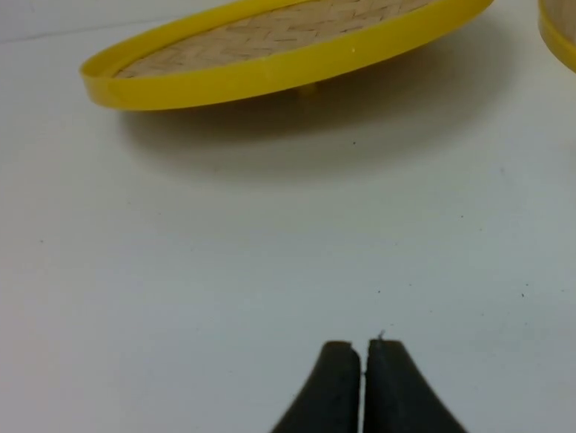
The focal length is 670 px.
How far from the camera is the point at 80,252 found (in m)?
0.37

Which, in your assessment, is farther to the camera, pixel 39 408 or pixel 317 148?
pixel 317 148

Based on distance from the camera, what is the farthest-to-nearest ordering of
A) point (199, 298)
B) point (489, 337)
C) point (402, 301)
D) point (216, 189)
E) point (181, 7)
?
point (181, 7) → point (216, 189) → point (199, 298) → point (402, 301) → point (489, 337)

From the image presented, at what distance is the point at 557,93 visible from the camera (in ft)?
1.34

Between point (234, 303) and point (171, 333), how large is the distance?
0.03m

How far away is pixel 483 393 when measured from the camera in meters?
0.26

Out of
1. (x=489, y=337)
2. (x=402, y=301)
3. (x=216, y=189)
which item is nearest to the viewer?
(x=489, y=337)

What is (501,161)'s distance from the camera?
0.37 m

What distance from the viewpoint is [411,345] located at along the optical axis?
0.28 metres

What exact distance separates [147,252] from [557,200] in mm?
215

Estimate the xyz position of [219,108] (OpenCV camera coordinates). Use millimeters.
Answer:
(-47, -74, 463)

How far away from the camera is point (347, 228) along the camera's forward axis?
0.35 metres

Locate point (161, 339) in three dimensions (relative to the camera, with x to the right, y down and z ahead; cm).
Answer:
(-5.7, 5.6, 31.3)

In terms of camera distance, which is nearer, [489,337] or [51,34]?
[489,337]

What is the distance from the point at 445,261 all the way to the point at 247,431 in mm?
122

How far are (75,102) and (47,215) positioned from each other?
12.9 centimetres

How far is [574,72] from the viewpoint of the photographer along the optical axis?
421 millimetres

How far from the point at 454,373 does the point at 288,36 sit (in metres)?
0.31

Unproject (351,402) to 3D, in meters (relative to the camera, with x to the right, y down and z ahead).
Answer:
(0.009, 0.026, 0.093)

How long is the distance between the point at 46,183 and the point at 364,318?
230 millimetres

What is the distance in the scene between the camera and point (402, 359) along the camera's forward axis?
10.6 cm

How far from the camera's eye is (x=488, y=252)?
0.32m
